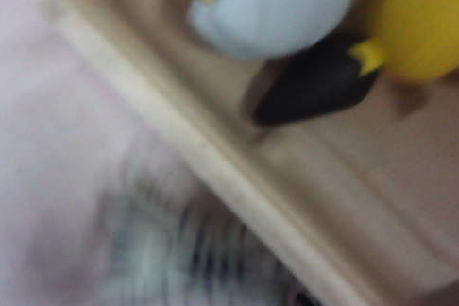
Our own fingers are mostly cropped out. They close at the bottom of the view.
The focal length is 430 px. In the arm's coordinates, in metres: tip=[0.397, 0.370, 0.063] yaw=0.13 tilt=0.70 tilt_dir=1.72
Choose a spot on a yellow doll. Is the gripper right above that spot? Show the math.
Yellow doll: pixel (422, 12)
Going straight down, the gripper lands at: (142, 281)
Offset right in the picture ≈ 0.061 m
Offset up in the picture ≈ 0.063 m
Picture right, in the arm's axes = (cos(yaw), sin(yaw)) = (cos(0.13), sin(0.13)) = (0.992, 0.130)
Picture up, in the arm's axes = (-sin(yaw), cos(yaw)) = (-0.130, 0.992)
Move = offset right × picture right + offset up × picture up = 0.061 × (0.992, 0.130) + 0.063 × (-0.130, 0.992) = (0.052, 0.070) m
Target = tip + move = (0.397, 0.370) + (0.052, 0.070) = (0.449, 0.440) m
Length of the move = √(0.052² + 0.070²) = 0.087 m
Lined up (within 0.02 m)? 0.087 ≥ 0.02, so no
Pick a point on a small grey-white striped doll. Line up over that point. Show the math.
Small grey-white striped doll: pixel (177, 262)
Going straight down, the gripper lands at: (142, 281)
Offset right in the picture ≈ 0.010 m
Offset up in the picture ≈ 0.006 m
Picture right, in the arm's axes = (cos(yaw), sin(yaw)) = (cos(0.13), sin(0.13)) = (0.992, 0.130)
Picture up, in the arm's axes = (-sin(yaw), cos(yaw)) = (-0.130, 0.992)
Move = offset right × picture right + offset up × picture up = 0.010 × (0.992, 0.130) + 0.006 × (-0.130, 0.992) = (0.009, 0.007) m
Target = tip + move = (0.397, 0.370) + (0.009, 0.007) = (0.406, 0.377) m
Length of the move = √(0.009² + 0.007²) = 0.011 m
Lined up to begin with (within 0.02 m)? 0.011 < 0.02, so yes
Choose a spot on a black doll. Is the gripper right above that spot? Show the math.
Black doll: pixel (318, 88)
Going straight down, the gripper lands at: (142, 281)
Offset right in the picture ≈ 0.044 m
Offset up in the picture ≈ 0.050 m
Picture right, in the arm's axes = (cos(yaw), sin(yaw)) = (cos(0.13), sin(0.13)) = (0.992, 0.130)
Picture up, in the arm's axes = (-sin(yaw), cos(yaw)) = (-0.130, 0.992)
Move = offset right × picture right + offset up × picture up = 0.044 × (0.992, 0.130) + 0.050 × (-0.130, 0.992) = (0.037, 0.055) m
Target = tip + move = (0.397, 0.370) + (0.037, 0.055) = (0.434, 0.425) m
Length of the move = √(0.037² + 0.055²) = 0.066 m
Lined up (within 0.02 m)? 0.066 ≥ 0.02, so no
